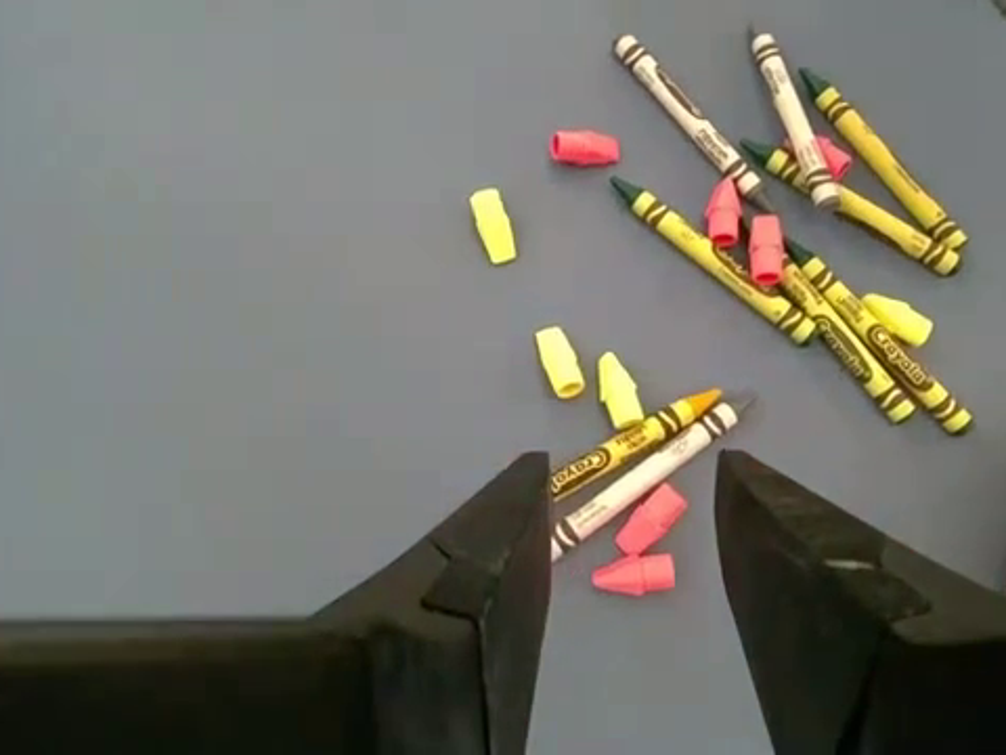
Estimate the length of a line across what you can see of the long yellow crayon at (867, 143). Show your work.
Actual size ≈ 9.0 cm
Edge pixels: (802, 70), (959, 247)
Size in the image = √((959 − 802)² + (247 − 70)²) = 237 px
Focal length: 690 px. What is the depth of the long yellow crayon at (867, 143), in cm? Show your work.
Distance = focal length × actual size ÷ size in the image = 690 × 9.0 ÷ 237 = 26.2 cm
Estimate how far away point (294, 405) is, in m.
0.223
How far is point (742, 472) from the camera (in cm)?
9.8
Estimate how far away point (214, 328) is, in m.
0.228
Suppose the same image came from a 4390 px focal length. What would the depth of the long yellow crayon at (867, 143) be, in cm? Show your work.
Distance = focal length × actual size ÷ size in the image = 4390 × 9.0 ÷ 237 = 166.7 cm
